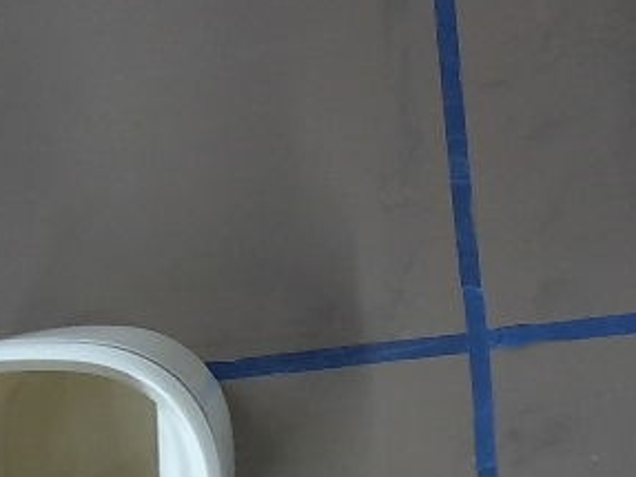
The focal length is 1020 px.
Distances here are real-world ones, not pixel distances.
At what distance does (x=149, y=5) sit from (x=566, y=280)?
234mm

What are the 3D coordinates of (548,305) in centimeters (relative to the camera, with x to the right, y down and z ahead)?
(11.0, 3.2, 49.2)

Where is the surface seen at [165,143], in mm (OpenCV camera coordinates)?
(-72, -44, 485)

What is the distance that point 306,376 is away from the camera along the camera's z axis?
1.608 ft

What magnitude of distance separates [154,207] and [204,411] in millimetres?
111

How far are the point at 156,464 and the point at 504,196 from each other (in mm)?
209

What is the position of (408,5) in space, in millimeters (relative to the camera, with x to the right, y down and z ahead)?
(42, -107, 487)

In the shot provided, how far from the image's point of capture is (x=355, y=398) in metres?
0.49

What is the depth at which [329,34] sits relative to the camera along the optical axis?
0.49 meters

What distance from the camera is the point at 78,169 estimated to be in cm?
48.4

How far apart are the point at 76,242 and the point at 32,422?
0.09 metres

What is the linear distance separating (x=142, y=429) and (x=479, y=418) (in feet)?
0.53

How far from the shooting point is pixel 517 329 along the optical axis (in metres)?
0.49

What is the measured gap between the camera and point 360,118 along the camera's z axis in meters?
0.49

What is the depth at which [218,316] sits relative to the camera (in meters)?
0.49

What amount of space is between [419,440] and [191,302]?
0.13m

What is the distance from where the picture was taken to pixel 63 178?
1.588 feet

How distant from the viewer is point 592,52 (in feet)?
1.61
